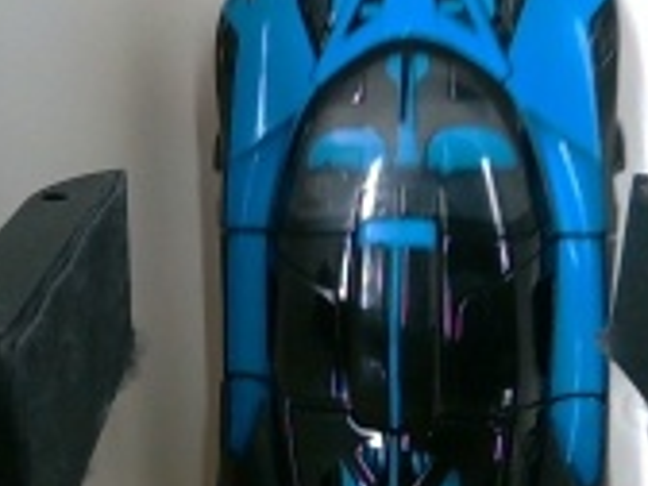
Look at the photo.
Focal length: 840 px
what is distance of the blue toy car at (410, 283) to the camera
Approximately 13.1 cm

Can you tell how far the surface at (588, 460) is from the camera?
Approximately 13.3 cm

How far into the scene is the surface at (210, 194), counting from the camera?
Approximately 17.2 cm

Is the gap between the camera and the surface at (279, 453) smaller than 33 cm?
Yes

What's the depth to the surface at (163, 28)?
Approximately 17.4 cm

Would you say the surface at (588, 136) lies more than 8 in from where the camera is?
No

